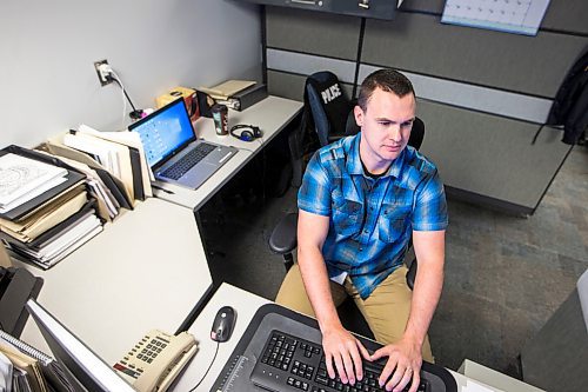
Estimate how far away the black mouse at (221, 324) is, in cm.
94.8
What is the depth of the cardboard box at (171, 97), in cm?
202.4
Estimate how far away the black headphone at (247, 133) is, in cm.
197.9
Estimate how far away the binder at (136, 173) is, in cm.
141.2
